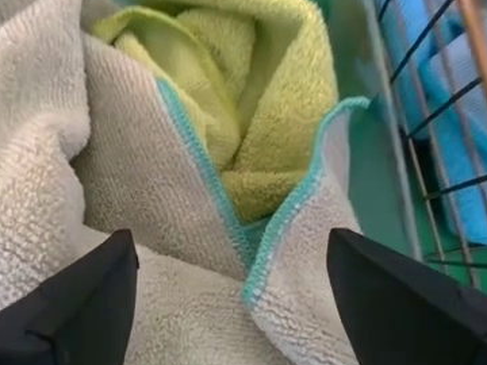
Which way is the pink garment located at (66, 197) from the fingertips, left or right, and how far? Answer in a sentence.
I don't see any pink garment in this image.
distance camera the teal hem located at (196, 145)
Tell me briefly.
Roughly 16.3cm from the viewpoint.
